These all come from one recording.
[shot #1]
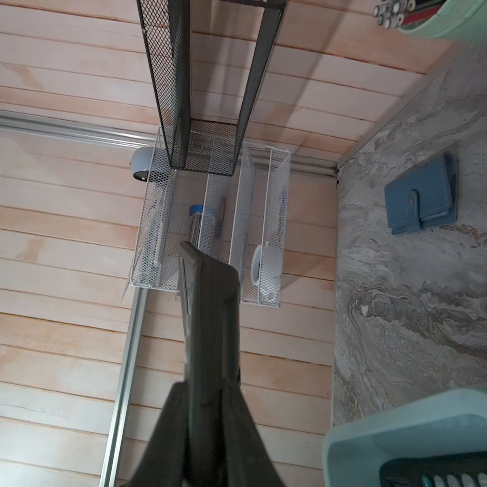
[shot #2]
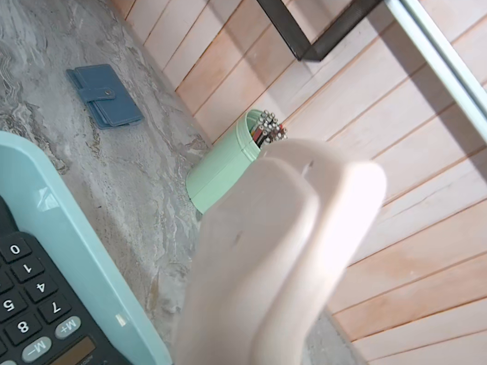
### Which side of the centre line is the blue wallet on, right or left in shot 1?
right

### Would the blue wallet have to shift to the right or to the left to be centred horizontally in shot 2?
right

